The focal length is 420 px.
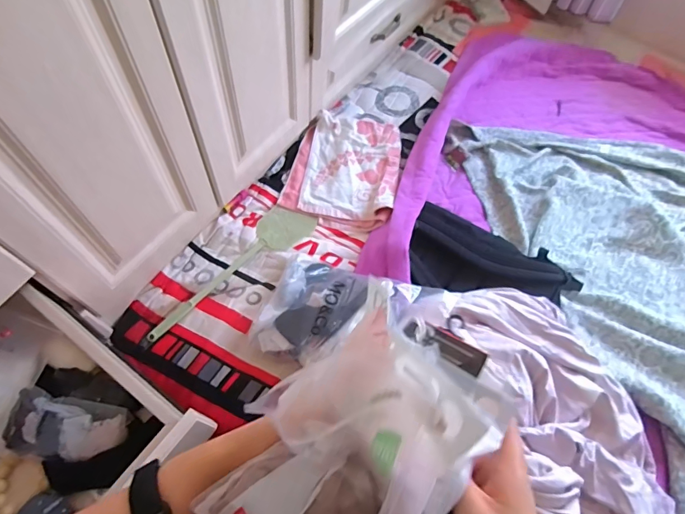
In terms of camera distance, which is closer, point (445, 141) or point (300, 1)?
point (300, 1)

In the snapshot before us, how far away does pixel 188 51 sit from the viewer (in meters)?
0.67

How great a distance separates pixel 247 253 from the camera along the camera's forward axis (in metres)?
1.01

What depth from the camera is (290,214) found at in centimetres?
106.3

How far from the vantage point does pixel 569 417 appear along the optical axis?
0.82 meters

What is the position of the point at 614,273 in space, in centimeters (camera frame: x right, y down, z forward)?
(68.1, 4.2, 106.3)

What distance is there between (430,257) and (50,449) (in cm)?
82.0

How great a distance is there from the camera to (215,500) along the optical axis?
0.913 ft

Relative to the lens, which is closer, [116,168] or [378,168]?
[116,168]

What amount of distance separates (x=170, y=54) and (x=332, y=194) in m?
0.53

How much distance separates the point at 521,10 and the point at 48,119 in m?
1.50

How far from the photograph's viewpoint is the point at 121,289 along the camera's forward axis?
0.87 m

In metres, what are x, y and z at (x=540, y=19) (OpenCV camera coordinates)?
(0.673, -0.808, 1.444)

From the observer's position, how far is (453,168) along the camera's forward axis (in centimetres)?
118.4

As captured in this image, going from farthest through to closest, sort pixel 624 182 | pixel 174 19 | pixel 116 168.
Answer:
pixel 624 182, pixel 116 168, pixel 174 19

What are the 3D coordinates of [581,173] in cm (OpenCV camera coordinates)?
(66.5, -23.3, 118.3)

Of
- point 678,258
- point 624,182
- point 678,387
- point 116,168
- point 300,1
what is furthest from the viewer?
point 624,182

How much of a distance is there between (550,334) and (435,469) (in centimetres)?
71.7

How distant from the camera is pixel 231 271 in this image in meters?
0.99

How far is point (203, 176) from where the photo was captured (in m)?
0.87

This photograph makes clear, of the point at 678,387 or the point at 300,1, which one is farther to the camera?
the point at 678,387

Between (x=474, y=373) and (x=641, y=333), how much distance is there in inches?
33.45

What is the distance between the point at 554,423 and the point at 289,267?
628 millimetres
